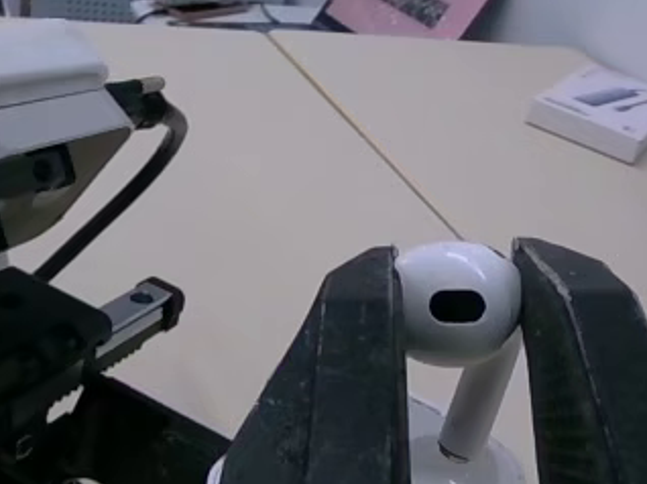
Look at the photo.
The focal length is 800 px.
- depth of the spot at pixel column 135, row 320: 205 millimetres
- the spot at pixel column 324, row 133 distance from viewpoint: 564 millimetres
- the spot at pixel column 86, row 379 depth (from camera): 188 millimetres
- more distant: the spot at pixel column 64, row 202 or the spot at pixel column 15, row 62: the spot at pixel column 64, row 202
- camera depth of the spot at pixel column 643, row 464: 61 millimetres
